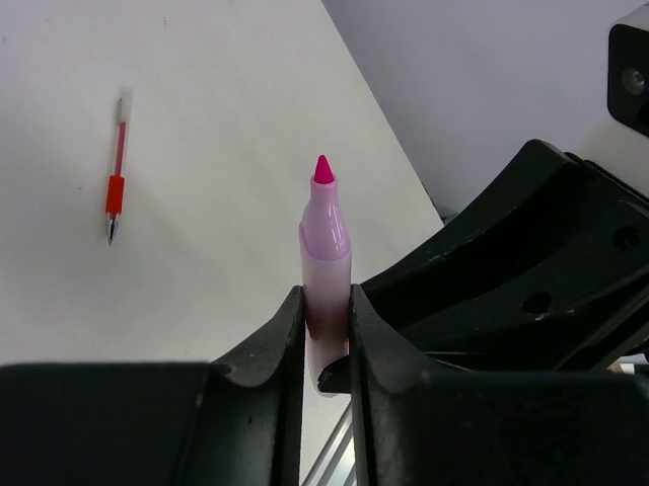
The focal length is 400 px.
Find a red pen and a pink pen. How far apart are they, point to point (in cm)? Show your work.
Red pen: at (116, 181), depth ≈ 30.1 cm
Pink pen: at (326, 245), depth ≈ 11.3 cm
Gap in the image plane ≈ 16.9 cm
Depth gap = 30.1 - 11.3 = 18.8 cm
Distance = sqrt(gap in the image plane^2 + depth gap^2) = sqrt(16.9^2 + 18.8^2) = 25.3 cm
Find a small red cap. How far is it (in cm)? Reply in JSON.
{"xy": [322, 176], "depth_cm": 10.5}
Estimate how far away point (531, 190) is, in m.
0.149
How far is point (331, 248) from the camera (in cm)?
11.4
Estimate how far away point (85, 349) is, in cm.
26.7
